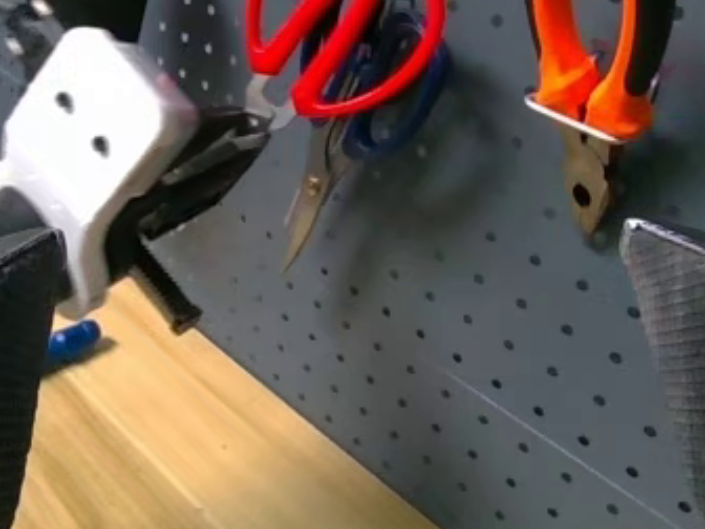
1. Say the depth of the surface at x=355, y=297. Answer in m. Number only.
0.46
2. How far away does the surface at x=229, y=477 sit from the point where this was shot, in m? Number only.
0.48
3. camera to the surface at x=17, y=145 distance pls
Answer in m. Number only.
0.28
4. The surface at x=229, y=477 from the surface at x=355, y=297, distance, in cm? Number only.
13
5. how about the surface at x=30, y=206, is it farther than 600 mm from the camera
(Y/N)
N.
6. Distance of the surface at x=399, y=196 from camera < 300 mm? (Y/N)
N.
